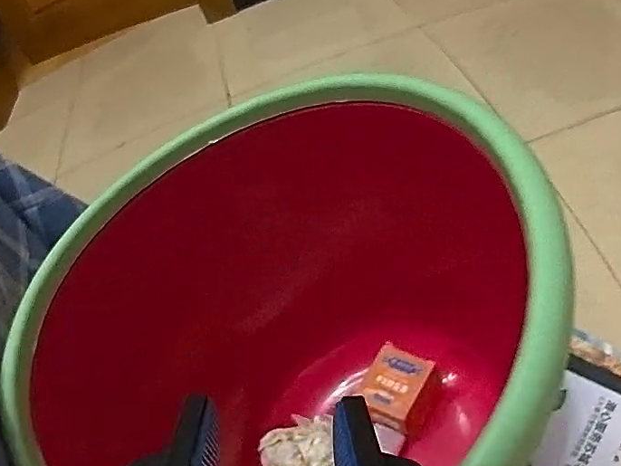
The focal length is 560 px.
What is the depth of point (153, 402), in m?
0.325
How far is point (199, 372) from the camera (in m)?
0.362
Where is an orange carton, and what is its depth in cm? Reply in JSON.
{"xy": [400, 385], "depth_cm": 37.7}
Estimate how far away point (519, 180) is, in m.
0.176
